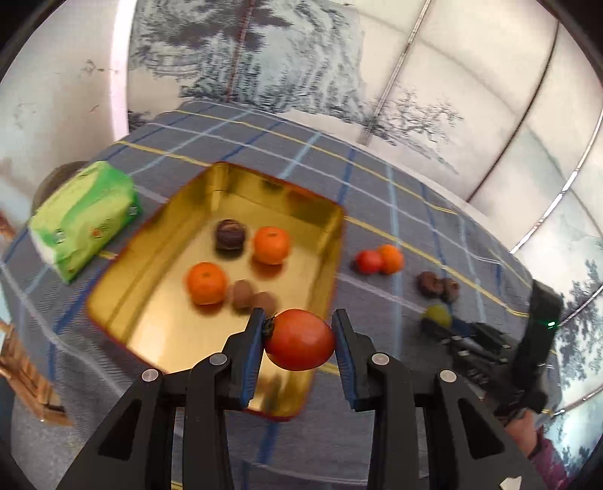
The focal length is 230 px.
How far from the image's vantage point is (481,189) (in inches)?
27.23

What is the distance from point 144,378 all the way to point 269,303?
0.142 m

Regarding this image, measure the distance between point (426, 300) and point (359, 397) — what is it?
274 mm

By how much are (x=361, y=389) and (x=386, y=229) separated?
332mm

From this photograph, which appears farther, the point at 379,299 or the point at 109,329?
the point at 379,299

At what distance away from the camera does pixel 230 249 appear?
0.240 meters

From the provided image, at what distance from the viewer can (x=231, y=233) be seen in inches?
9.23

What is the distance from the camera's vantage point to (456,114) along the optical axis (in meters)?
0.539

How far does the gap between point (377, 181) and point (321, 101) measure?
386mm

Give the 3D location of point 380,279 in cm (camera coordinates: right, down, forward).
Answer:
(10.3, 3.0, 28.4)

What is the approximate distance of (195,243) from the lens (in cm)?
23.9

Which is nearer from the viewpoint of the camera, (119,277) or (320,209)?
(119,277)

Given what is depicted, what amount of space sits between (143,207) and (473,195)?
1036 millimetres

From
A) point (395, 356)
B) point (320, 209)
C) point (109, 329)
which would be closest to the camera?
point (109, 329)

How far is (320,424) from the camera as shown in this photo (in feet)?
0.522

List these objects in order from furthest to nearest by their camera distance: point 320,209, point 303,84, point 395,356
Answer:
point 303,84 > point 320,209 > point 395,356

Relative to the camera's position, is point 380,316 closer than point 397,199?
Yes

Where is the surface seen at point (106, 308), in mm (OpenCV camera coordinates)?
(-165, 44, 144)

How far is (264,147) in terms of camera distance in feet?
1.384

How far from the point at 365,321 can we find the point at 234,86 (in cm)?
78.9

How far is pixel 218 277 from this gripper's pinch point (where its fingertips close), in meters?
0.093

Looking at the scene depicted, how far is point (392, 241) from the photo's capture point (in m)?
0.344

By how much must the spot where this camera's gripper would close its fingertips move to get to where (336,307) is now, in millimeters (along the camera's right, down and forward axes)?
(39, 19, 110)

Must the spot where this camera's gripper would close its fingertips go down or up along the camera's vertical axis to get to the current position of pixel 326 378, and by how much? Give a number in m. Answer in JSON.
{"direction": "down", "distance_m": 0.076}

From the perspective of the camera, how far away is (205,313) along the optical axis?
0.643 ft

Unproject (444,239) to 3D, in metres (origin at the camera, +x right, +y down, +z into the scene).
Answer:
(0.297, -0.035, 0.412)

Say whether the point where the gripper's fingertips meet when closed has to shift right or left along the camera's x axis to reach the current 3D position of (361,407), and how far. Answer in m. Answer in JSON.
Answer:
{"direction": "right", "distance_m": 0.021}
